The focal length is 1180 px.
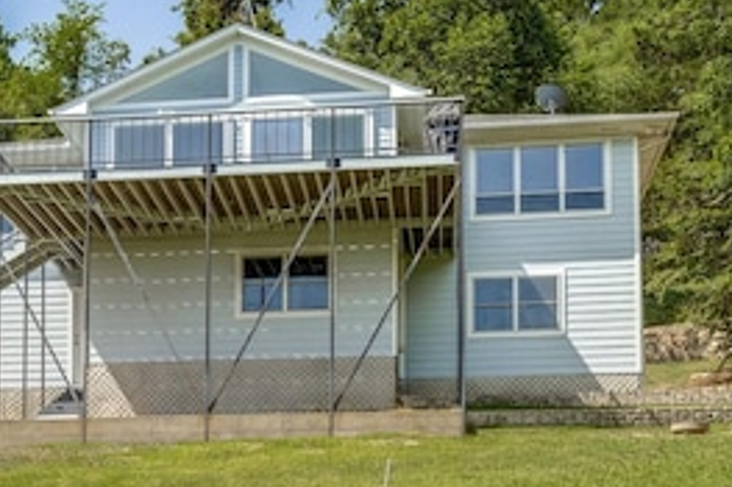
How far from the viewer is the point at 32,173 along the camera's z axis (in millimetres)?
19132

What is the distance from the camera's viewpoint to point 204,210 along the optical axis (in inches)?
834

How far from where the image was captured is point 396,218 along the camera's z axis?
72.5 ft

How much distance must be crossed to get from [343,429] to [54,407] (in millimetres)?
6417

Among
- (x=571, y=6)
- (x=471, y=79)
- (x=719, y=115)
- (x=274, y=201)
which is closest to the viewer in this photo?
(x=274, y=201)

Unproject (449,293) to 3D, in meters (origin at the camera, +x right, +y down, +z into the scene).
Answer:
(1.57, 0.99, 23.45)

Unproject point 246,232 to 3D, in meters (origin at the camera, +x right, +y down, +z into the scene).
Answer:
(-2.25, -0.21, 22.29)

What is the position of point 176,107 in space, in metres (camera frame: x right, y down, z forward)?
(-3.51, -2.53, 22.05)

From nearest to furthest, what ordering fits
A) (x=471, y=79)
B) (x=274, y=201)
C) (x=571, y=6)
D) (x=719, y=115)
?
(x=274, y=201) < (x=719, y=115) < (x=471, y=79) < (x=571, y=6)

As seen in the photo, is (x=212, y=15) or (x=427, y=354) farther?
(x=212, y=15)

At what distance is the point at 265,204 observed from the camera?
21175 millimetres

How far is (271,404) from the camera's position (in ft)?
70.9

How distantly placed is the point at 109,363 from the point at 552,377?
327 inches

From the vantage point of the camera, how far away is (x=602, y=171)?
2348 cm

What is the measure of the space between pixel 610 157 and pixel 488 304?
3531mm

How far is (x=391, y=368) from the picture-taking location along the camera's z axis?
21.4 meters

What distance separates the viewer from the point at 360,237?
22.1m

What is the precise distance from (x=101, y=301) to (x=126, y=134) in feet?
10.5

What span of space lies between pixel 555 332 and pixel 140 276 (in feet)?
25.9

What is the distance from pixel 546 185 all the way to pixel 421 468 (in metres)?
10.2

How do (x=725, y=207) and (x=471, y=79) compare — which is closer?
(x=725, y=207)

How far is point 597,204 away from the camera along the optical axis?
76.9ft

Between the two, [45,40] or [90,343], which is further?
[45,40]
